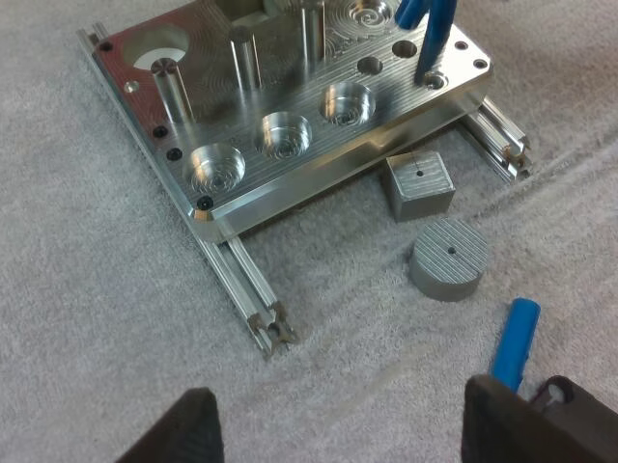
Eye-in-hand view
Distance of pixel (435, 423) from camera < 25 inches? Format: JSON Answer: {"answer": true}
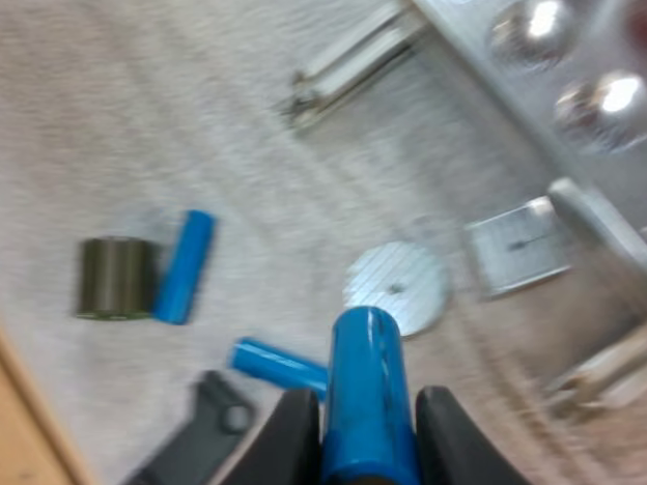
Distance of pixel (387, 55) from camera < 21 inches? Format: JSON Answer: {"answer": true}
